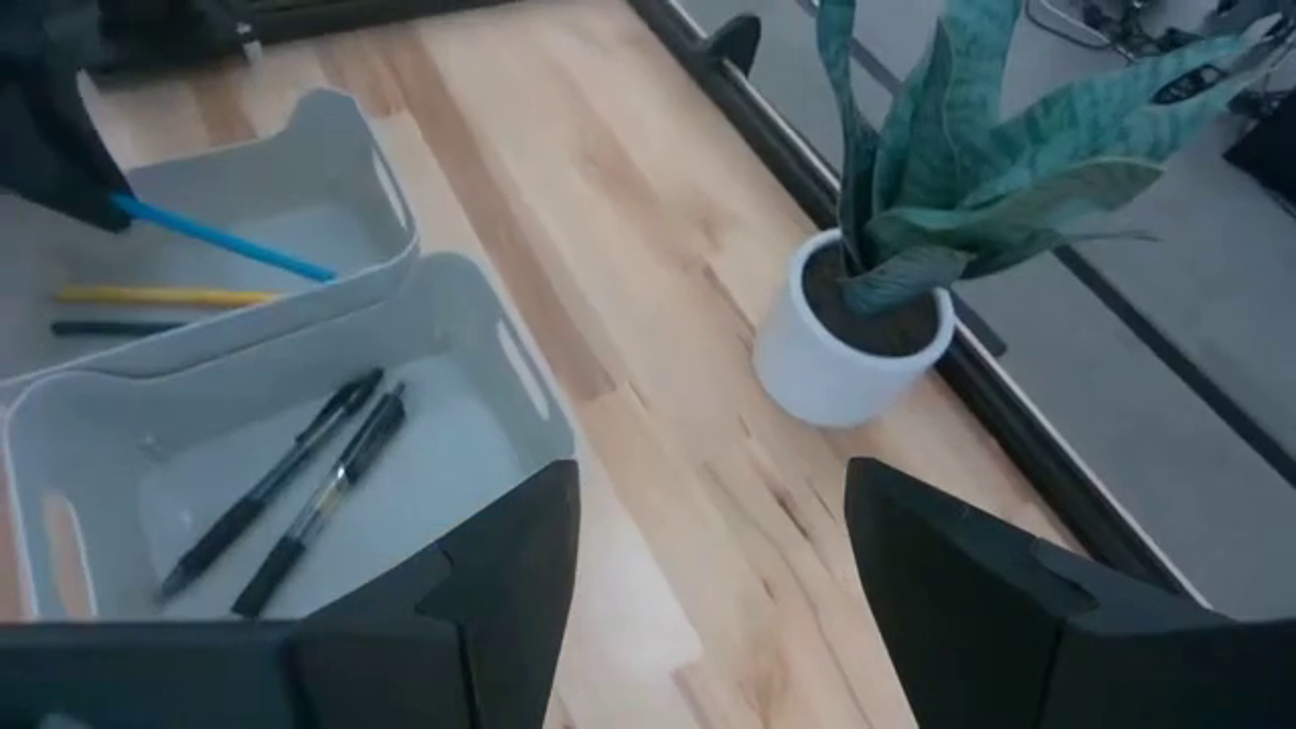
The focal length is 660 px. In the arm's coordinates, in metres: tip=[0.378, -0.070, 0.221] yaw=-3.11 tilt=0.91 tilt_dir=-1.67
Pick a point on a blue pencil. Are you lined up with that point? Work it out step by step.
Blue pencil: at (142, 211)
Going straight down, the gripper lands at: (590, 662)
Gap right in the image ≈ -0.231 m
Gap up in the image ≈ 0.184 m
Image right, in the arm's axes = (cos(yaw), sin(yaw)) = (cos(-3.11), sin(-3.11)) = (-1.000, -0.032)
Image up, in the arm's axes = (-sin(yaw), cos(yaw)) = (0.032, -1.000)
Move = gap right × image right + gap up × image up = -0.231 × (-1.000, -0.032) + 0.184 × (0.032, -1.000) = (0.237, -0.177) m
New position = tip + move = (0.378, -0.070) + (0.237, -0.177) = (0.615, -0.247) m
Length of the move = √(0.237² + (-0.177)²) = 0.296 m
Lined up (within 0.02 m)? 0.296 ≥ 0.02, so no
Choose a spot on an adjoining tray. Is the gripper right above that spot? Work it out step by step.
Adjoining tray: at (142, 448)
Going straight down, the gripper lands at: (590, 662)
Gap right in the image ≈ -0.219 m
Gap up in the image ≈ 0.085 m
Image right, in the arm's axes = (cos(yaw), sin(yaw)) = (cos(-3.11), sin(-3.11)) = (-1.000, -0.032)
Image up, in the arm's axes = (-sin(yaw), cos(yaw)) = (0.032, -1.000)
Move = gap right × image right + gap up × image up = -0.219 × (-1.000, -0.032) + 0.085 × (0.032, -1.000) = (0.222, -0.078) m
New position = tip + move = (0.378, -0.070) + (0.222, -0.078) = (0.600, -0.148) m
Length of the move = √(0.222² + (-0.078)²) = 0.235 m
Lined up (within 0.02 m)? 0.235 ≥ 0.02, so no
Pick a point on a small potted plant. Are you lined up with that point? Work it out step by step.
Small potted plant: at (968, 185)
Going straight down, the gripper lands at: (590, 662)
Gap right in the image ≈ 0.144 m
Gap up in the image ≈ 0.178 m
Image right, in the arm's axes = (cos(yaw), sin(yaw)) = (cos(-3.11), sin(-3.11)) = (-1.000, -0.032)
Image up, in the arm's axes = (-sin(yaw), cos(yaw)) = (0.032, -1.000)
Move = gap right × image right + gap up × image up = 0.144 × (-1.000, -0.032) + 0.178 × (0.032, -1.000) = (-0.138, -0.183) m
New position = tip + move = (0.378, -0.070) + (-0.138, -0.183) = (0.240, -0.253) m
Length of the move = √((-0.138)² + (-0.183)²) = 0.229 m
Lined up (within 0.02 m)? 0.229 ≥ 0.02, so no
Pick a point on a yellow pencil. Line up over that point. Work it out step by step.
Yellow pencil: at (77, 294)
Going straight down, the gripper lands at: (590, 662)
Gap right in the image ≈ -0.294 m
Gap up in the image ≈ 0.178 m
Image right, in the arm's axes = (cos(yaw), sin(yaw)) = (cos(-3.11), sin(-3.11)) = (-1.000, -0.032)
Image up, in the arm's axes = (-sin(yaw), cos(yaw)) = (0.032, -1.000)
Move = gap right × image right + gap up × image up = -0.294 × (-1.000, -0.032) + 0.178 × (0.032, -1.000) = (0.300, -0.169) m
New position = tip + move = (0.378, -0.070) + (0.300, -0.169) = (0.678, -0.239) m
Length of the move = √(0.300² + (-0.169)²) = 0.344 m
Lined up before moving (within 0.02 m)? 0.344 ≥ 0.02, so no
